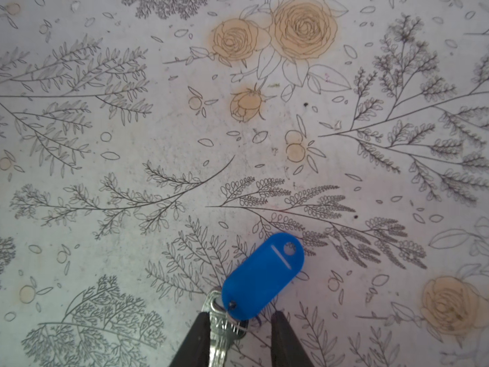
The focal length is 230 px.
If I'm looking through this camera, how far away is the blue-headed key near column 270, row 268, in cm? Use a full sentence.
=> From the lens, the blue-headed key near column 270, row 268 is about 11.2 cm away.
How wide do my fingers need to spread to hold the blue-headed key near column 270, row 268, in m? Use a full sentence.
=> The true width of the blue-headed key near column 270, row 268 is 0.022 m.
